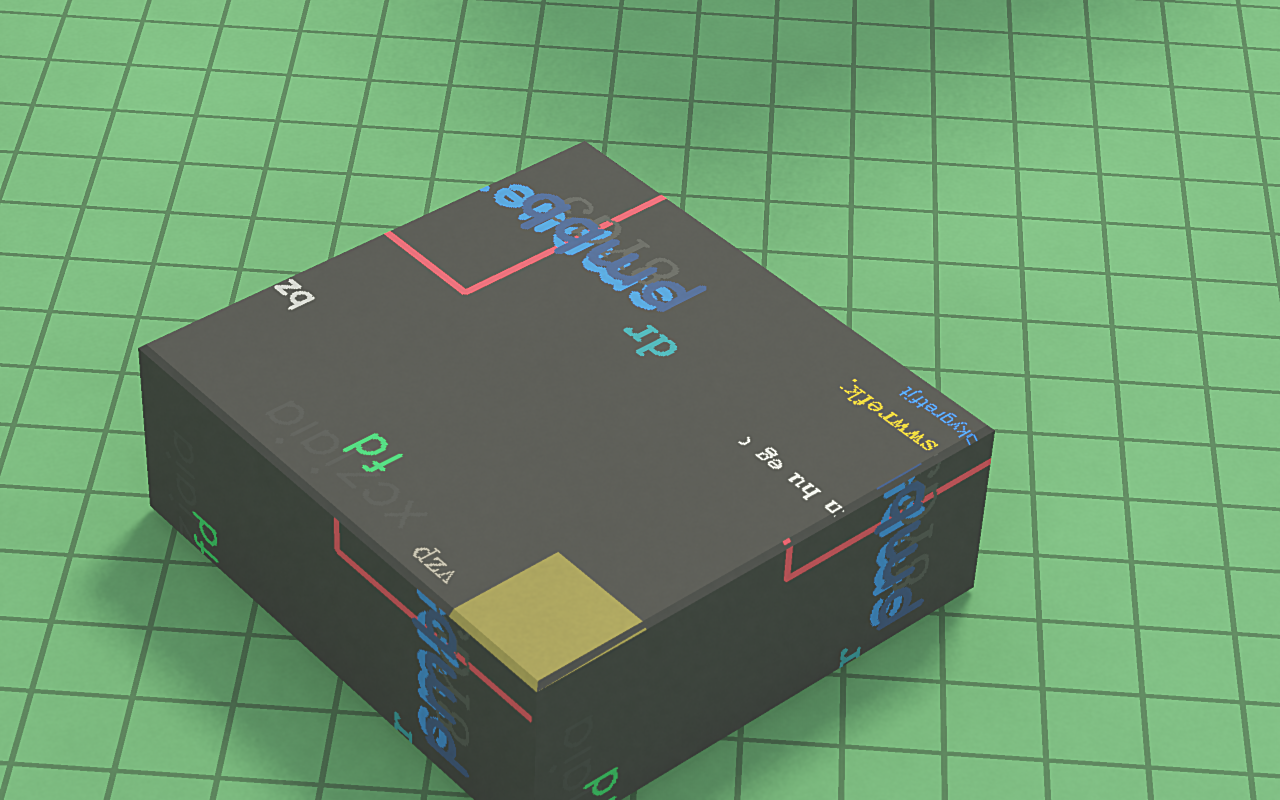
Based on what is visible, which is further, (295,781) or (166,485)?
(166,485)

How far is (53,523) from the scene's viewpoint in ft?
1.514

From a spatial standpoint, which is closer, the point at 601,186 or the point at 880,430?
the point at 880,430

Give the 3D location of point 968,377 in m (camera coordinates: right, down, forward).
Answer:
(0.049, -0.003, 0.494)

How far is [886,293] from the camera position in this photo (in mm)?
509

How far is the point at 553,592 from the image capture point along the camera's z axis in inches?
16.17

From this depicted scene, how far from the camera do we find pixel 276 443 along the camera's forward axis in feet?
1.413

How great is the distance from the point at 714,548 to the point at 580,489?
0.066 feet

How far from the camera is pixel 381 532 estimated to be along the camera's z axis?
0.418 meters

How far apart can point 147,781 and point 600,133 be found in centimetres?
15.7

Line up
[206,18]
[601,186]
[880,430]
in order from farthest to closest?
[206,18]
[601,186]
[880,430]

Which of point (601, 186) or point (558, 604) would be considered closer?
point (558, 604)

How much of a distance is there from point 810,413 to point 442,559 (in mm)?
56

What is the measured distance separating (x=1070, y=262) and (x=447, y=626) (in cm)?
14.9

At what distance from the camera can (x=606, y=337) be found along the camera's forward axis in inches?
17.73

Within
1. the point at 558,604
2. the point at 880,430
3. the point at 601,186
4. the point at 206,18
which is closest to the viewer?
the point at 558,604

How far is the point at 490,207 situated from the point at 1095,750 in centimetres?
11.5

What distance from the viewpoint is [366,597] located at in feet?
1.389

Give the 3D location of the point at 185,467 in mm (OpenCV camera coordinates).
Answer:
(-61, 9, 450)

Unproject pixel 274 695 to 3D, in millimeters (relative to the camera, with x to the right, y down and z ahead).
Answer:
(-48, 39, 437)

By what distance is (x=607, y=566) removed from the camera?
0.415m

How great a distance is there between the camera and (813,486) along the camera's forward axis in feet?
1.404

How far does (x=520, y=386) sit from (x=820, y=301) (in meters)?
0.080
